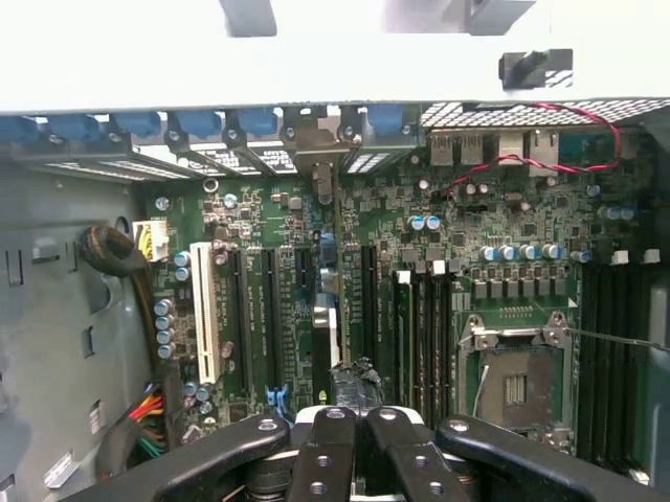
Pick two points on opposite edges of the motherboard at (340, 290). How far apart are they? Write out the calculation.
True span ~ 27.5 cm
Edge pixels: (153, 287), (583, 294)
Span in the image = sqrt((583 - 153)**2 + (294 - 287)**2) = 430 px
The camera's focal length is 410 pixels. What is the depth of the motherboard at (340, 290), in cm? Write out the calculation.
Depth = focal length * true span / span in the image = 410 * 27.5 / 430 = 26.2 cm
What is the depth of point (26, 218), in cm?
16.1
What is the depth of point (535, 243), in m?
0.26
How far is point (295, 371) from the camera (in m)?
0.27
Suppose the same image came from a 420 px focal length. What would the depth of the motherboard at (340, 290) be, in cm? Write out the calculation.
Depth = focal length * true span / span in the image = 420 * 27.5 / 430 = 26.9 cm
